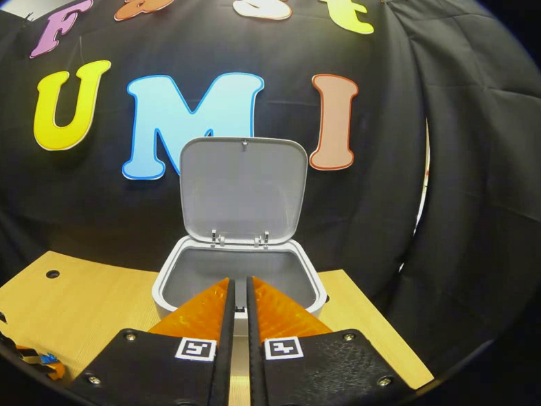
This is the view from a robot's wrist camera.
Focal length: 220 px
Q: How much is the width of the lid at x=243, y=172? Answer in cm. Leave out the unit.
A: 19.7
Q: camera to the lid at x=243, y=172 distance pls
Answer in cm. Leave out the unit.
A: 32.9
